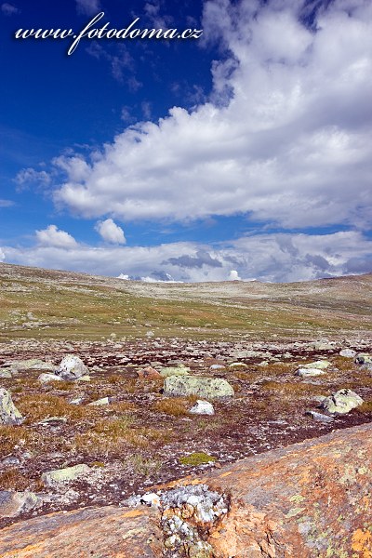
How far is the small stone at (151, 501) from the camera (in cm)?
652.0
